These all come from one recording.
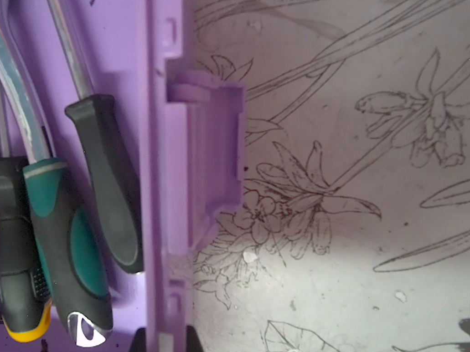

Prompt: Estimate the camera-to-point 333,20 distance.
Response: I'd estimate 12.7 centimetres.

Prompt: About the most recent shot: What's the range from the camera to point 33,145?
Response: Somewhere near 12.0 centimetres.

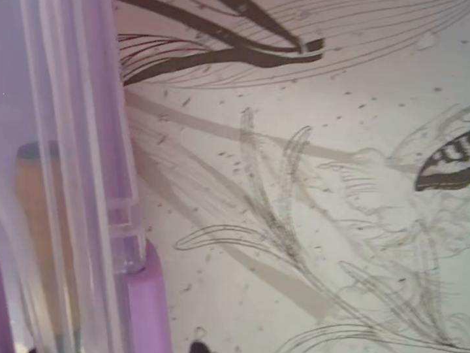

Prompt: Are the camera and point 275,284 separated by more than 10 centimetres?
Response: Yes.

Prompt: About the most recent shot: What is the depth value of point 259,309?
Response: Depth: 23.7 centimetres.

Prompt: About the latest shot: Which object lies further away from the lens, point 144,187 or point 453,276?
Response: Point 453,276, it's more distant.

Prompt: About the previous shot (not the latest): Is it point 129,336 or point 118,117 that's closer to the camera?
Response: Point 118,117 is closest.

